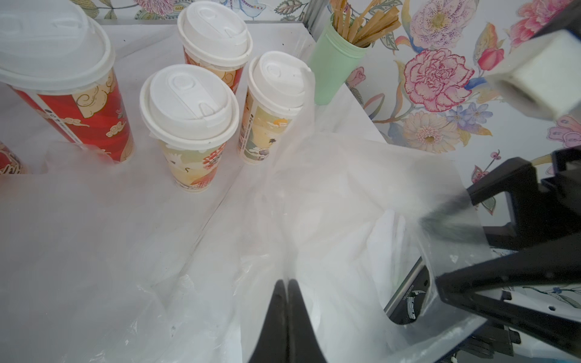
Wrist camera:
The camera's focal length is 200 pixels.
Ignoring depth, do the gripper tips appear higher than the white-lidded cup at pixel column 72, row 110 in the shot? No.
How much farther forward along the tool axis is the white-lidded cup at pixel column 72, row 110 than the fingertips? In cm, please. 13.7 cm.
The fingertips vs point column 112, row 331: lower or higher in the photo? Higher.
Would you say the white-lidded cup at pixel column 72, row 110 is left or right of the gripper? Left.
